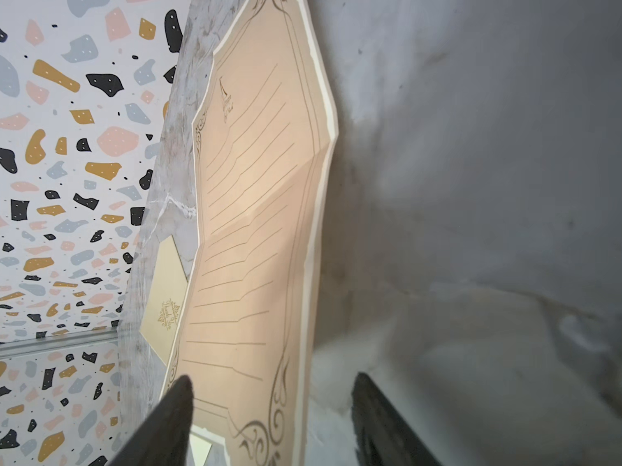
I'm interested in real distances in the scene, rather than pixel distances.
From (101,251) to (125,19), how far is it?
46.9 centimetres

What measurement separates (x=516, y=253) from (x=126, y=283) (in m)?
0.85

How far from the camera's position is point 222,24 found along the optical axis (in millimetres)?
235

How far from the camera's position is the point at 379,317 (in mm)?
111

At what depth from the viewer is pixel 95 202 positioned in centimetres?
48.4

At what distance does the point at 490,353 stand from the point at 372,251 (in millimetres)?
46

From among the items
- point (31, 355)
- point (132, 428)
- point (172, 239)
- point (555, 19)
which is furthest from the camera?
point (31, 355)

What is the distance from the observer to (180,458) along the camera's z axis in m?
0.08

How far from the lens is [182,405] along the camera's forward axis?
79mm

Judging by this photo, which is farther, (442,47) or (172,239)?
(172,239)

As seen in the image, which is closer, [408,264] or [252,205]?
[408,264]

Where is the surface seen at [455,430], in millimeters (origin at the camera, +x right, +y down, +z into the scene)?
(43, 56, 91)

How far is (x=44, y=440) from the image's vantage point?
63.7 centimetres

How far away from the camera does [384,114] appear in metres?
0.11

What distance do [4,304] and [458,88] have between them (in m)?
0.93

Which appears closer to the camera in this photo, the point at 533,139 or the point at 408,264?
the point at 533,139

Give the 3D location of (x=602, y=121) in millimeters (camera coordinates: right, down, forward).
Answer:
(64, -23, 71)

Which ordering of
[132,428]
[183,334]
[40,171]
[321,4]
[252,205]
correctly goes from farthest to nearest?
[132,428] → [40,171] → [183,334] → [252,205] → [321,4]

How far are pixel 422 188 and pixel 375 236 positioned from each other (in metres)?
0.02

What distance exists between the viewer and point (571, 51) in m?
0.07

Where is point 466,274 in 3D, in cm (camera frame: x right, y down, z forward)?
(4.5, 1.2, 9.0)

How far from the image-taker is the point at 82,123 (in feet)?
1.23

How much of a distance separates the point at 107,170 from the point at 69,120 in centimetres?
10.1
